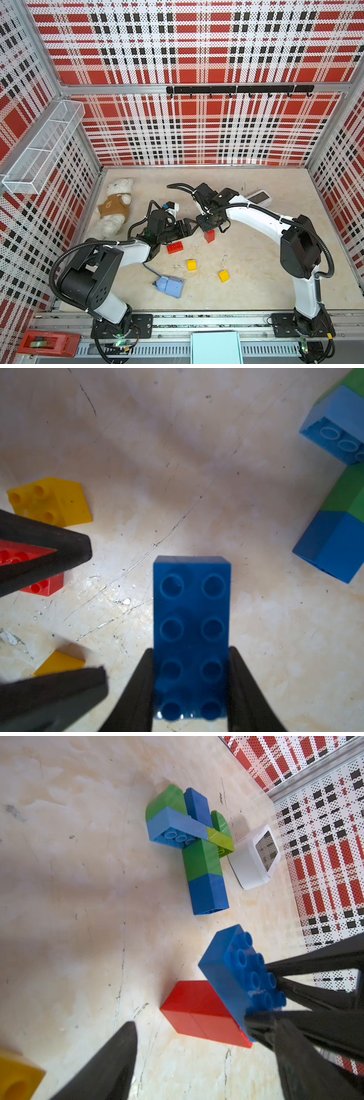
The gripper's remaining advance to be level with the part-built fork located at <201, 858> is 6.8 in.
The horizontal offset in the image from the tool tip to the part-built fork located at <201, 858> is 0.2 in to the left.
